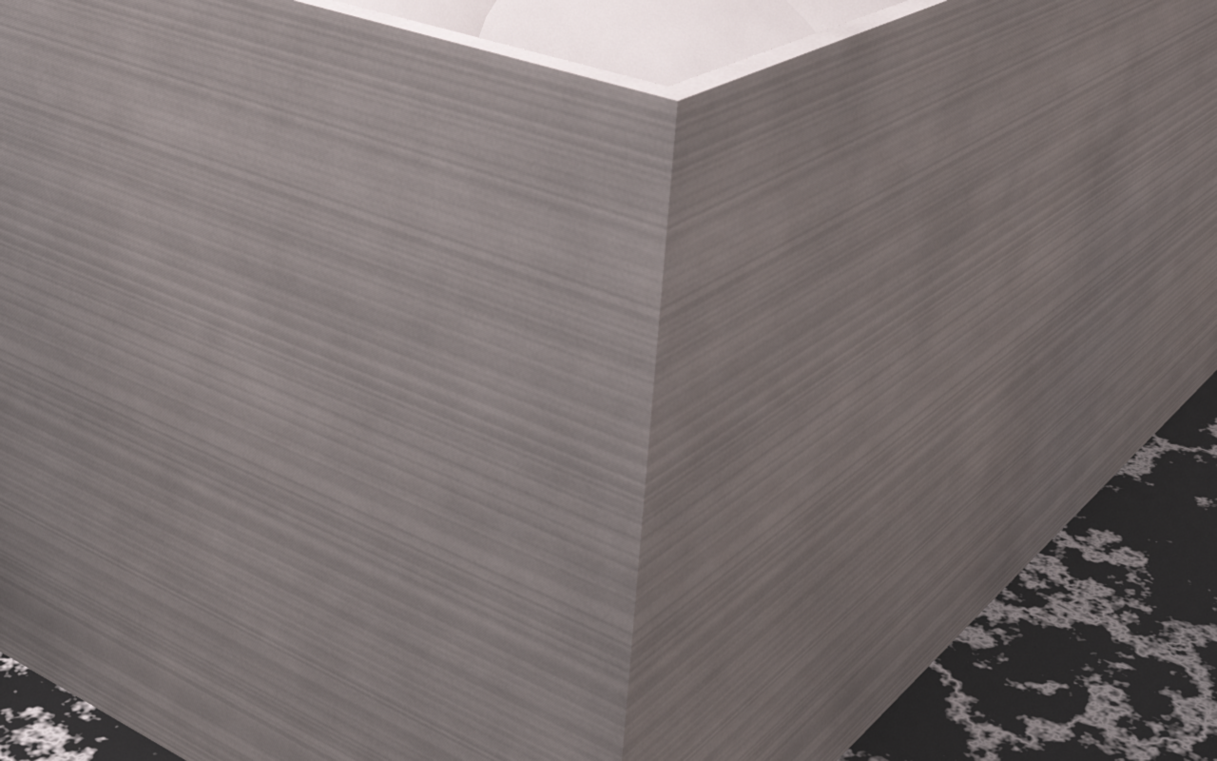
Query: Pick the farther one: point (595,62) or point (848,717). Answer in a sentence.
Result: Given point (595,62) and point (848,717), the farther one from the lens is point (595,62).
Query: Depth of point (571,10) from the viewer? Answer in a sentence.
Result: Point (571,10) sits 59.8 centimeters from the camera.
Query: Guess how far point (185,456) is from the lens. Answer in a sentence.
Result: The scene depth at point (185,456) is 43.4 centimeters.
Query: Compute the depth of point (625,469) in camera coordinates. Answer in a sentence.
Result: Point (625,469) has a depth from the camera of 35.1 centimeters.
